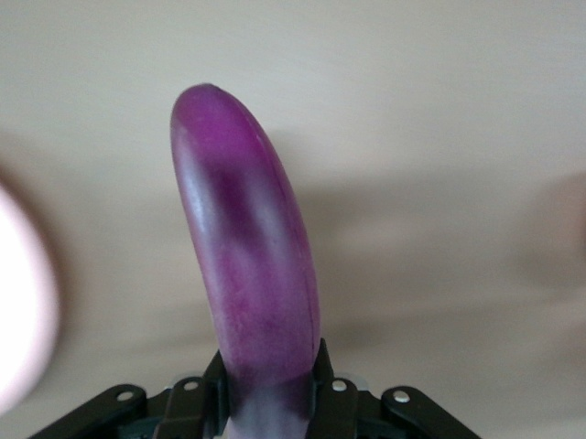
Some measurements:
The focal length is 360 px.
The camera's distance to the surface at (341, 389) comes out to 11.4 cm.
Depth-wise, the surface at (132, 313) exceeds the surface at (240, 151) by 13.8 cm.
The surface at (498, 231) has a depth from the camera of 23.1 cm.
The surface at (523, 300) sits 24.1 cm from the camera.
The surface at (564, 96) lies at roughly 21.5 cm from the camera.
The depth of the surface at (127, 230) is 22.7 cm.
